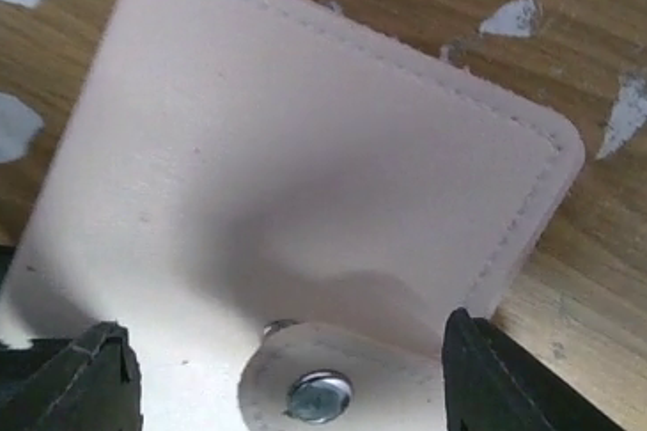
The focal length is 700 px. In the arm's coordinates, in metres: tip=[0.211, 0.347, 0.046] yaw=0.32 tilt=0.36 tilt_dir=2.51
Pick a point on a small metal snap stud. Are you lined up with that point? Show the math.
Small metal snap stud: pixel (318, 398)
Spot straight below the gripper: (300, 341)
Offset right in the picture ≈ 0.002 m
Offset up in the picture ≈ -0.009 m
Picture right, in the arm's axes = (cos(yaw), sin(yaw)) = (cos(0.32), sin(0.32)) = (0.949, 0.315)
Picture up, in the arm's axes = (-sin(yaw), cos(yaw)) = (-0.315, 0.949)
Move = offset right * picture right + offset up * picture up = 0.002 * (0.949, 0.315) + (-0.009) * (-0.315, 0.949) = (0.005, -0.008) m
New position = tip + move = (0.211, 0.347) + (0.005, -0.008) = (0.216, 0.339) m
Length of the move = sqrt(0.005^2 + (-0.008)^2) = 0.009 m
Lined up (within 0.02 m)? 0.009 < 0.02, so yes
